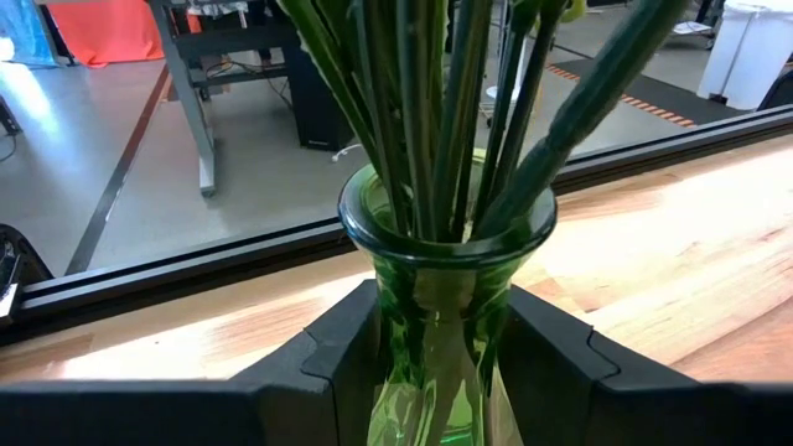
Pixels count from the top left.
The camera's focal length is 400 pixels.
Query: how far r the fingers from the green vase at pixel (441,403)
1. 0.050 m
2. 0.085 m
3. 0.030 m
Result: 3
